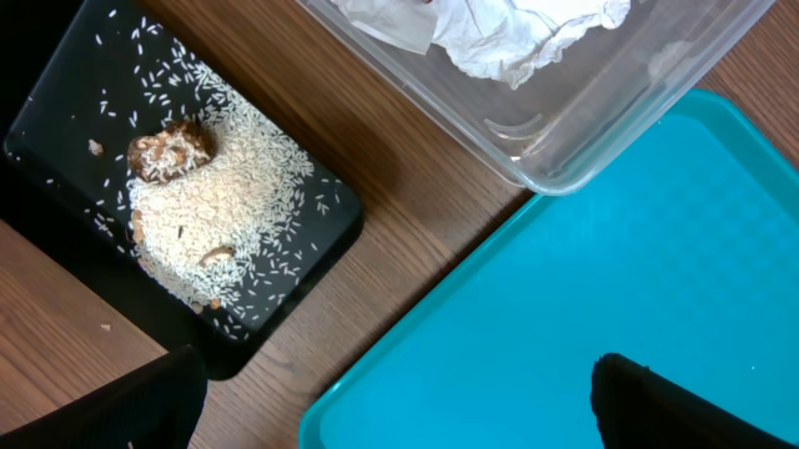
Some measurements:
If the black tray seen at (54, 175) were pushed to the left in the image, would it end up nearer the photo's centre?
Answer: no
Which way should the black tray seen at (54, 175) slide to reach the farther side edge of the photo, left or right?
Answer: right
